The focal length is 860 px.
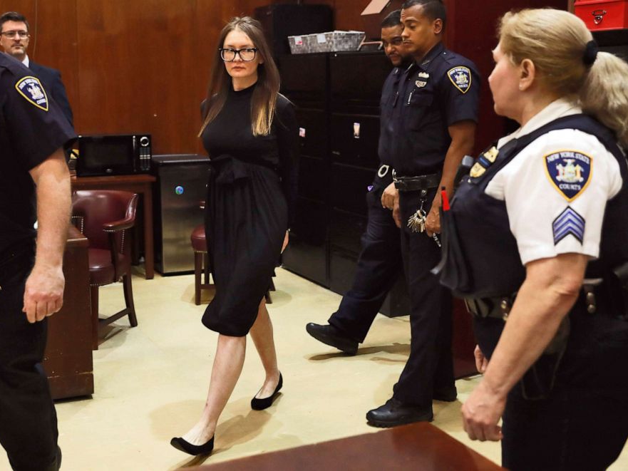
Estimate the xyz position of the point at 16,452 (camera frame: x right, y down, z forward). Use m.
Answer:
(-0.83, 0.61, 2.40)

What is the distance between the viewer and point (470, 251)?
178cm

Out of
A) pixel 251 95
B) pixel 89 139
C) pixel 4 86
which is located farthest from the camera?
pixel 89 139

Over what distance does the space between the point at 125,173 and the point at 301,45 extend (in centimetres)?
152

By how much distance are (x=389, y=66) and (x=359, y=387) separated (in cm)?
190

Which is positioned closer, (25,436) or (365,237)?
(25,436)

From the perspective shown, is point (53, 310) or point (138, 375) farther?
point (138, 375)

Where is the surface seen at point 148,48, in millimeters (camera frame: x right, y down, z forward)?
(-1271, -1436, 6585)

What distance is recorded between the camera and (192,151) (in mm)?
6855

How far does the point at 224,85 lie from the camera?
11.1ft

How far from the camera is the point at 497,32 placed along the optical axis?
1.92m

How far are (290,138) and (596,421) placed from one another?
1.96 metres

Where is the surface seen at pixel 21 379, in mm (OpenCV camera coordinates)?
(-800, 394, 2341)

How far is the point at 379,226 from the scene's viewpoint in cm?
412

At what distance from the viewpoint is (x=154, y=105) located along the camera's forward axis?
262 inches

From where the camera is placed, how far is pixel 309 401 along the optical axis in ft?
12.5

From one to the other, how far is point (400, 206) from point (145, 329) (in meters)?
1.96

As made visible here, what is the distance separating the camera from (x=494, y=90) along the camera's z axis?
1.80 m

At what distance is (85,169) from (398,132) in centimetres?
302

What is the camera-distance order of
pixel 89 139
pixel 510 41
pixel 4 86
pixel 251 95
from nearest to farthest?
pixel 510 41, pixel 4 86, pixel 251 95, pixel 89 139

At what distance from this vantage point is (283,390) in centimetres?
393

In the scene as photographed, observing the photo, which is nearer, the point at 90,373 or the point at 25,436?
the point at 25,436

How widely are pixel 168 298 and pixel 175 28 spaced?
2.29 metres
